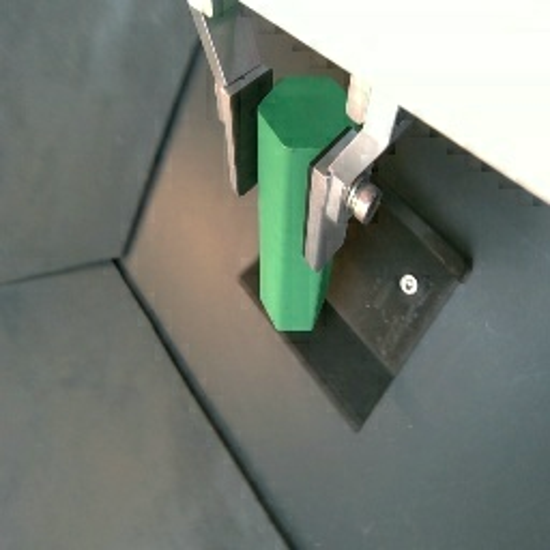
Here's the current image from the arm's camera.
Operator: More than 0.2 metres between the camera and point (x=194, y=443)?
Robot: Yes
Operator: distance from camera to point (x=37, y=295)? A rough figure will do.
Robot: 38 centimetres
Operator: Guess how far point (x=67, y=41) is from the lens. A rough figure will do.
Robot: 30 centimetres
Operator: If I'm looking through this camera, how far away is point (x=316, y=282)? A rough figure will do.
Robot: 17 centimetres
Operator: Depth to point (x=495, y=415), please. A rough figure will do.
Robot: 21 centimetres
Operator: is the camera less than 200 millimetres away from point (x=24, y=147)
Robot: No
